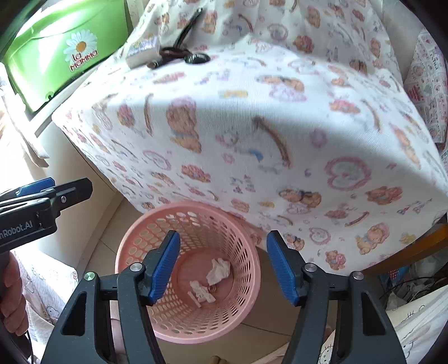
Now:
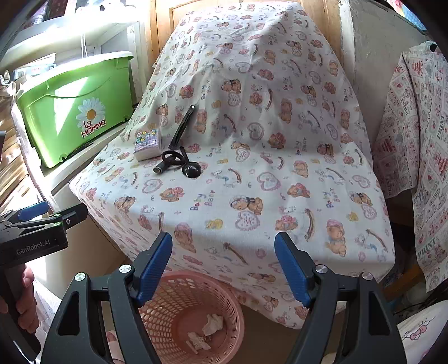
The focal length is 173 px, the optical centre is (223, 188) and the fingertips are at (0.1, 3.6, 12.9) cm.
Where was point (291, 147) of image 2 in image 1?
[320, 54]
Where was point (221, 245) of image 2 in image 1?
[247, 121]
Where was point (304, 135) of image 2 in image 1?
[335, 45]
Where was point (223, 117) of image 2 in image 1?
[237, 17]
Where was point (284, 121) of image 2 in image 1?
[313, 25]
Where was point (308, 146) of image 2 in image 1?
[340, 57]
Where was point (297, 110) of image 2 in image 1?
[326, 19]
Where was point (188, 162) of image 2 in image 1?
[193, 54]
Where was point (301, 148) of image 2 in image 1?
[332, 57]
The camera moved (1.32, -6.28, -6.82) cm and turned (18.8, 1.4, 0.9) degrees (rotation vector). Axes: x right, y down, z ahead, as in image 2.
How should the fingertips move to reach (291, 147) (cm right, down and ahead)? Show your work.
Same point in image 1: (320, 54)
Lens distortion: too large to triangulate
Estimated depth ~ 29.5 cm
Right of the camera ~ 12.5 cm
Down from the camera ~ -7.6 cm
Offset = (right, down, depth) - fingertips = (12.5, -7.6, 29.5) - (0.1, 3.6, 12.9) = (12.4, -11.2, 16.6) cm
Would the fingertips close on that exact spot? no
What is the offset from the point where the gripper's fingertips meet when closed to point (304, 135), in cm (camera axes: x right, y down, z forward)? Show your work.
Same point in image 1: (335, 45)
Lens distortion: too large to triangulate
Estimated depth ~ 28.2 cm
Right of the camera ~ 14.8 cm
Down from the camera ~ -9.7 cm
Offset = (right, down, depth) - fingertips = (14.8, -9.7, 28.2) - (0.1, 3.6, 12.9) = (14.7, -13.3, 15.3) cm
Would the fingertips close on that exact spot? no
